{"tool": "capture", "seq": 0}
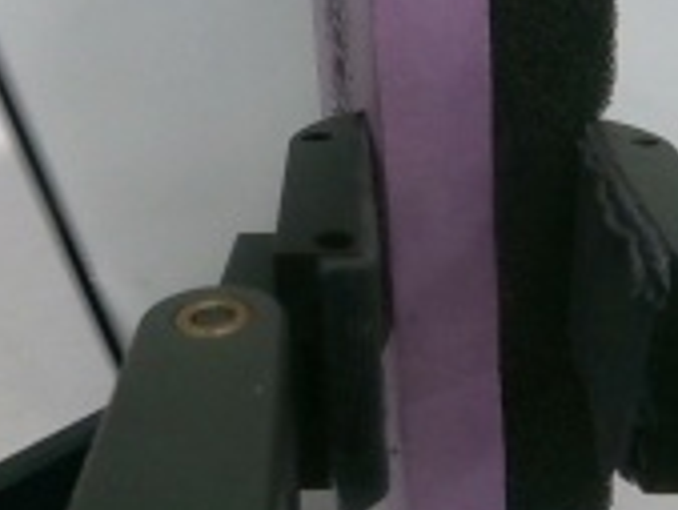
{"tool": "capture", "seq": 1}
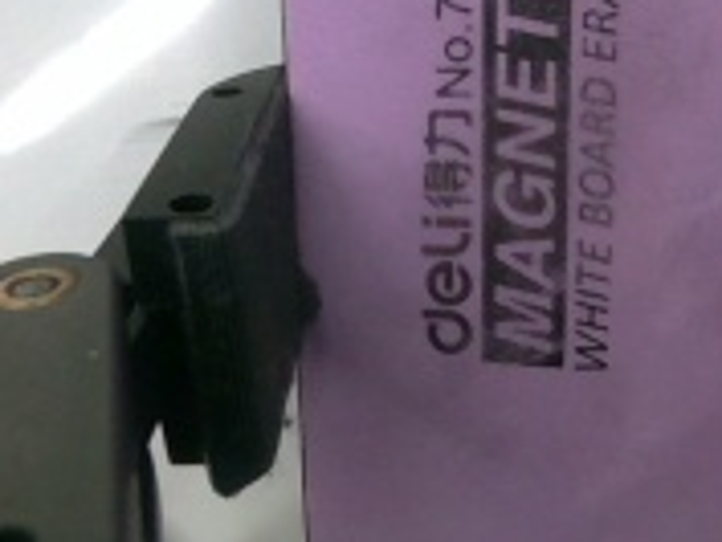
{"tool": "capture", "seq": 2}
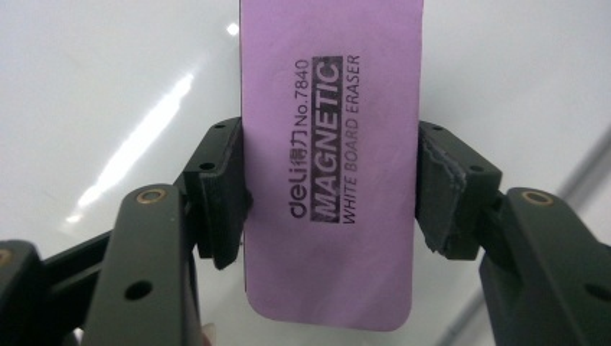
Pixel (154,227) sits 0.065 m from the camera.
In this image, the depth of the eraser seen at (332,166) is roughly 0.096 m.
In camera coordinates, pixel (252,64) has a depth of 0.099 m.
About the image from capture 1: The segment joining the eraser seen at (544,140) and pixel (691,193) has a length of 0.017 m.
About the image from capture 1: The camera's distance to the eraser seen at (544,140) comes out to 0.093 m.
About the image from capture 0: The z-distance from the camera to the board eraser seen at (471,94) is 0.104 m.
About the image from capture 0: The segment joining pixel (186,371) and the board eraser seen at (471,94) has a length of 0.051 m.
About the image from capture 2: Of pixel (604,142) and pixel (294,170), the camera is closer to pixel (294,170).
